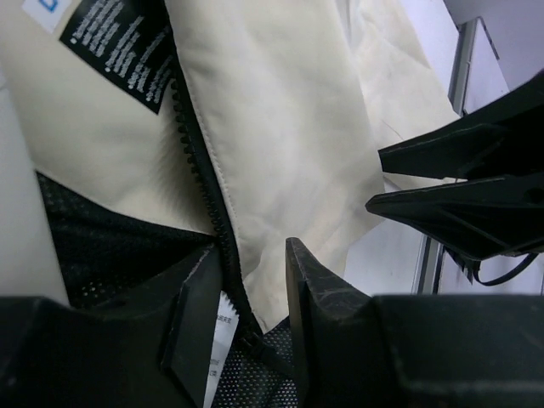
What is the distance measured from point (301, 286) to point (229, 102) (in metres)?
0.07

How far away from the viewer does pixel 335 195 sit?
0.20 metres

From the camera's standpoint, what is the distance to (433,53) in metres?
0.40

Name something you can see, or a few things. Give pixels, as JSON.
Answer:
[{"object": "white care label", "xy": [219, 340]}, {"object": "black label", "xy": [119, 51]}]

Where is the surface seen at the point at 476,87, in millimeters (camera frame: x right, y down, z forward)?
(319, -180, 500)

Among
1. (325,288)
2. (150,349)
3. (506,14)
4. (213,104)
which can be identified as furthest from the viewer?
(506,14)

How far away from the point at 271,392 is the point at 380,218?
132mm

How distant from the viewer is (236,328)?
0.572ft

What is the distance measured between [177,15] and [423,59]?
1.016 feet

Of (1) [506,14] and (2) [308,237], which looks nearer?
(2) [308,237]

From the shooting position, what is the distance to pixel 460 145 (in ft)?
0.64

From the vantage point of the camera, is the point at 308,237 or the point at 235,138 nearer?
the point at 235,138

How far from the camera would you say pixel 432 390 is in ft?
0.10

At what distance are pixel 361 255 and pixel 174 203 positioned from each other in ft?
0.60

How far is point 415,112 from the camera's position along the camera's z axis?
32.2cm

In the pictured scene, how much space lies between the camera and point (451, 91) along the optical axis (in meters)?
0.45

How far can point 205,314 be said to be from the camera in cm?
11.5

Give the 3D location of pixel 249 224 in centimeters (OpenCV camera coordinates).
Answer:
(-0.7, 0.7, 14.3)
